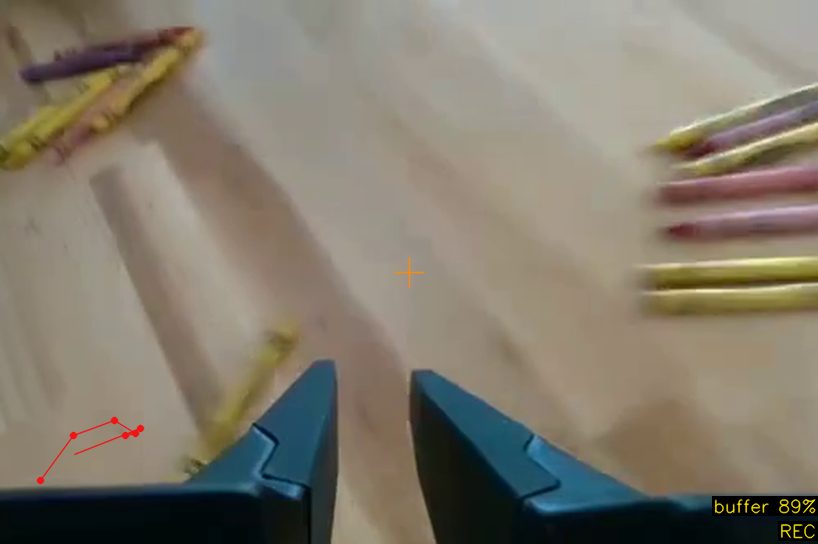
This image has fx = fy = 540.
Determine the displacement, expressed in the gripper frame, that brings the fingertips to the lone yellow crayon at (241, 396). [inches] Left 2.0 in, then down 2.5 in, then forward 4.0 in.
